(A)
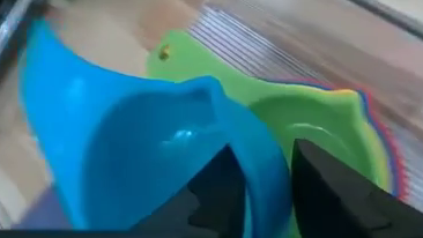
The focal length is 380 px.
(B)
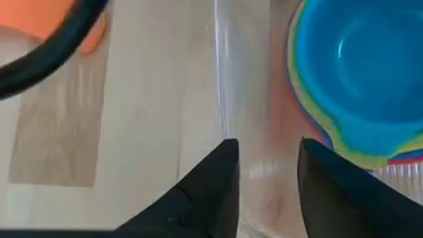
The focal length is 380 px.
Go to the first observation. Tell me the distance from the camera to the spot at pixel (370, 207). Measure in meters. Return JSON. {"result_m": 0.066}
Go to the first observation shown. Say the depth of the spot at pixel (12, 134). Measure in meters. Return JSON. {"result_m": 0.338}
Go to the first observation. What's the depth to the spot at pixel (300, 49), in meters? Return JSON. {"result_m": 0.223}
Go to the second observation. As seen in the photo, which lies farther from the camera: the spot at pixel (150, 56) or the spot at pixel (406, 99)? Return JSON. {"result": "spot at pixel (150, 56)"}
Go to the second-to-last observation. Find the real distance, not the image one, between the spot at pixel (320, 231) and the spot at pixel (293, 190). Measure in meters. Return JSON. {"result_m": 0.020}
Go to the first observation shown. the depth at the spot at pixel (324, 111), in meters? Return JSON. {"result_m": 0.159}
